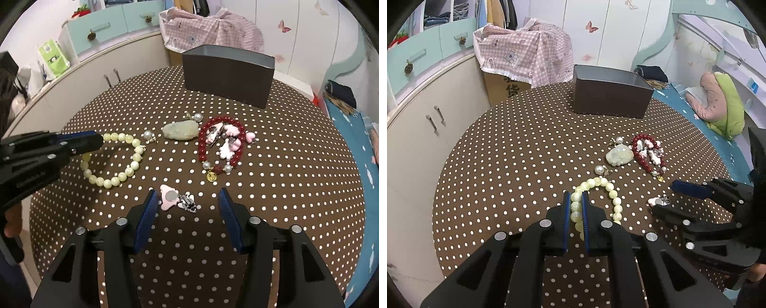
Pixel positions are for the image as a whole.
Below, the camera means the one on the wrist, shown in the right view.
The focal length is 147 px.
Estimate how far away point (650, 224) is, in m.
0.143
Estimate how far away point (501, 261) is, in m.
0.045
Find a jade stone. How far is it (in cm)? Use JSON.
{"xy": [619, 154], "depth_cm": 19.2}
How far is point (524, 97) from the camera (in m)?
0.287
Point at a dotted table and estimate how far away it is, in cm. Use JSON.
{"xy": [519, 161], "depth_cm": 18.2}
